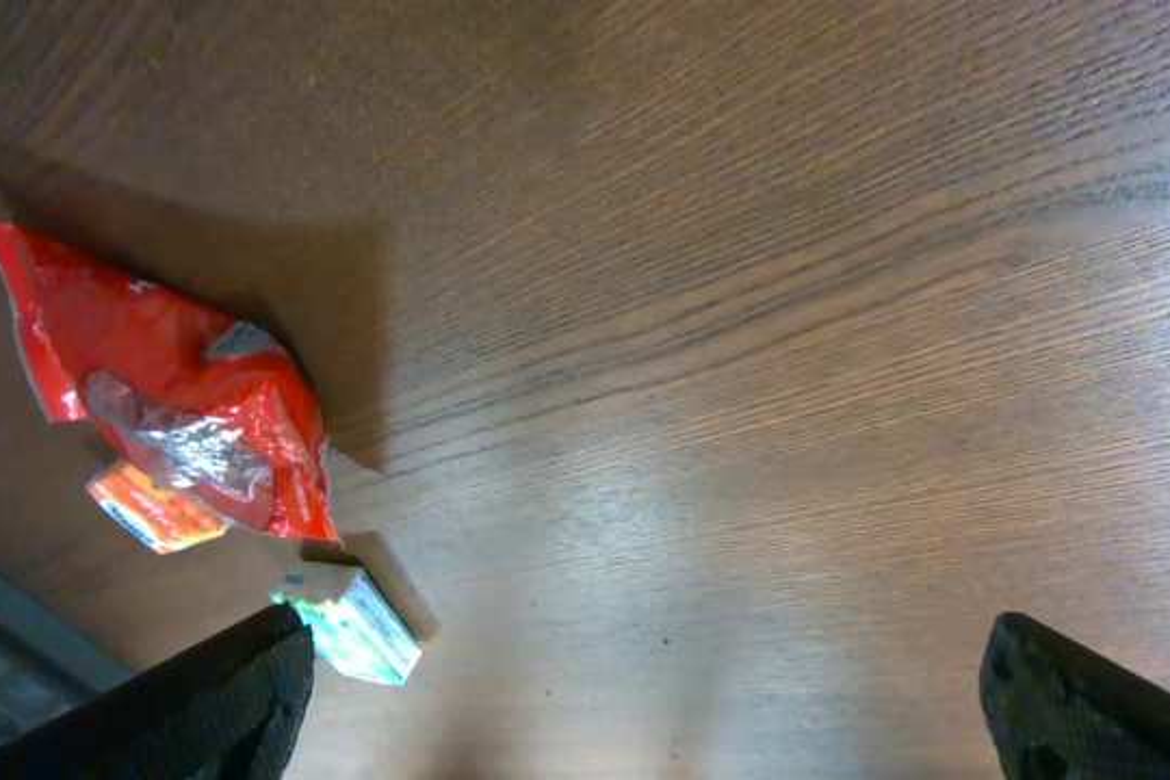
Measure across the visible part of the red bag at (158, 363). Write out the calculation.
True size ≈ 6.5 cm
Opposite edges: (117, 449), (189, 299)
Apparent size = √((189 − 117)² + (449 − 299)²) = 166 px
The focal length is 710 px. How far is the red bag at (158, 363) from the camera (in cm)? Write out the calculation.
Depth = focal length × true size / apparent size = 710 × 6.5 / 166 = 27.8 cm
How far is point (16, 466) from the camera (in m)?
0.423
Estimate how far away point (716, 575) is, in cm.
29.3
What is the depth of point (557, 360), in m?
0.247
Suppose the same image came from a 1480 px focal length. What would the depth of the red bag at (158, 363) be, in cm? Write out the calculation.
Depth = focal length × true size / apparent size = 1480 × 6.5 / 166 = 58.0 cm
